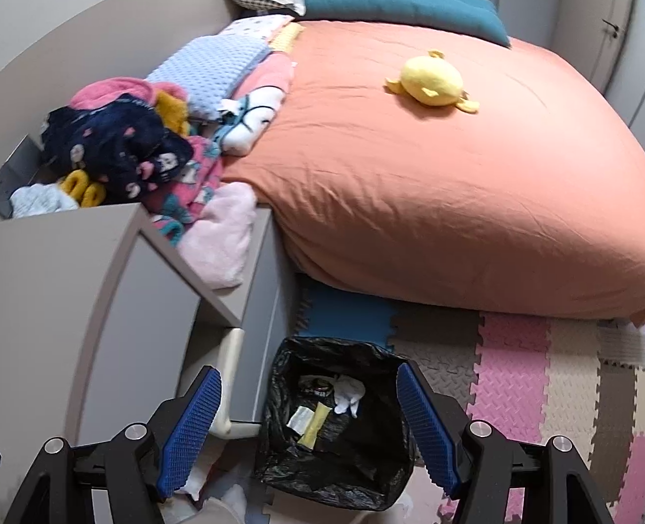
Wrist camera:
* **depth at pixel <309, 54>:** 96.8 cm
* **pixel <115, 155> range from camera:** 38.7 cm
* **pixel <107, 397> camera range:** 20.2 cm
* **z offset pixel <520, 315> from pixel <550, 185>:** 28.6 cm
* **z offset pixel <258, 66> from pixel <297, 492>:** 23.5 cm
